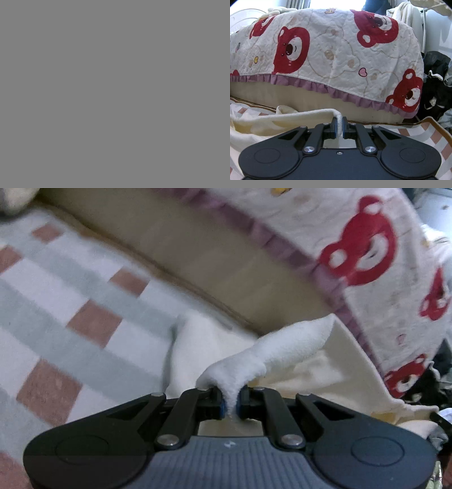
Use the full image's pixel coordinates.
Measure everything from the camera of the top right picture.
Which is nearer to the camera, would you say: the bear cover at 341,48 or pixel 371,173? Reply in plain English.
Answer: Going with pixel 371,173.
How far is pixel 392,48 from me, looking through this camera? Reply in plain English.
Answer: Maybe 36.6 centimetres.
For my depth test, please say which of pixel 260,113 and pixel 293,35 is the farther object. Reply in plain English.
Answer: Pixel 260,113 is the more distant one.
